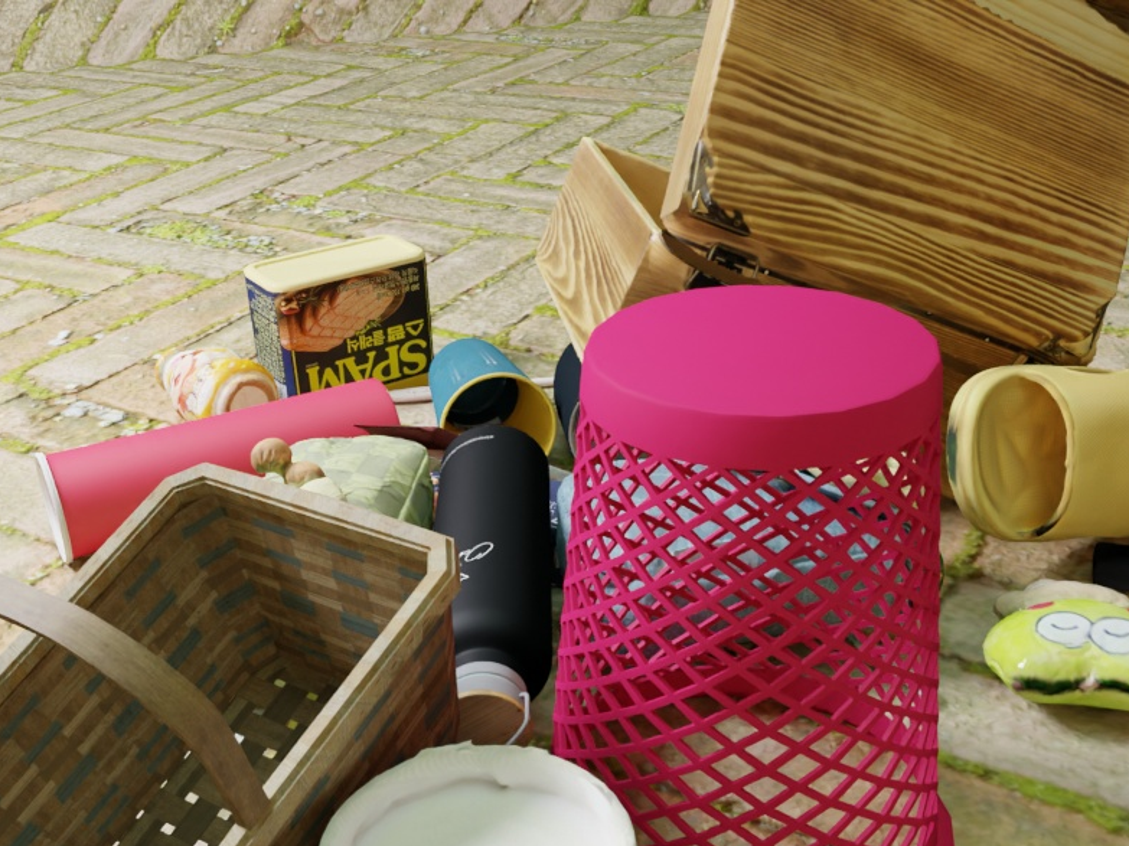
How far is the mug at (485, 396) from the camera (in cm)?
91.2
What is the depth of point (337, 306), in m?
0.967
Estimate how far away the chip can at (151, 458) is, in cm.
84.3
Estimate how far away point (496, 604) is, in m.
0.611
